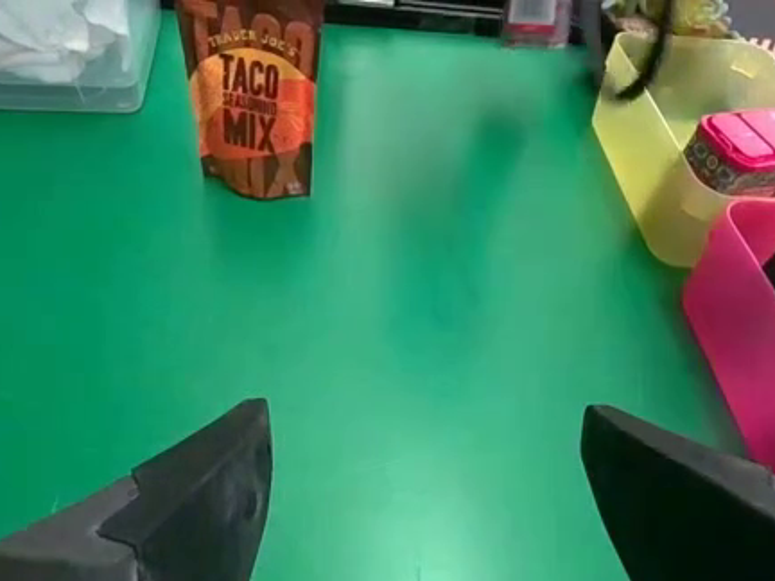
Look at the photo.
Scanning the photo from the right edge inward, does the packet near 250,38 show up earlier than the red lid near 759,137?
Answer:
no
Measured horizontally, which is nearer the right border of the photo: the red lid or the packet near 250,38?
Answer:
the red lid
